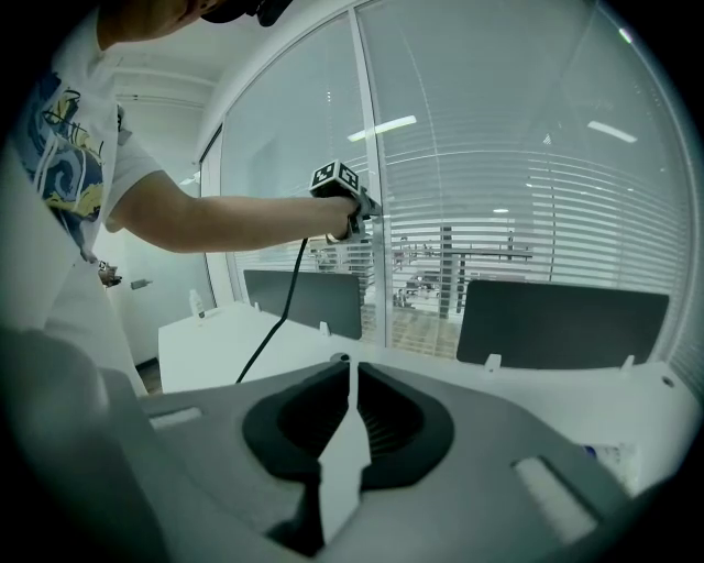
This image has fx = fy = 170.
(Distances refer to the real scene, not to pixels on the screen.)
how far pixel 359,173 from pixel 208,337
94 cm.
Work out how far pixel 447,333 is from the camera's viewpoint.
45 cm.
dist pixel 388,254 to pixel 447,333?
30 cm.
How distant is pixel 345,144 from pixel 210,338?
97 cm.
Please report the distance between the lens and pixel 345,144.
48 cm.
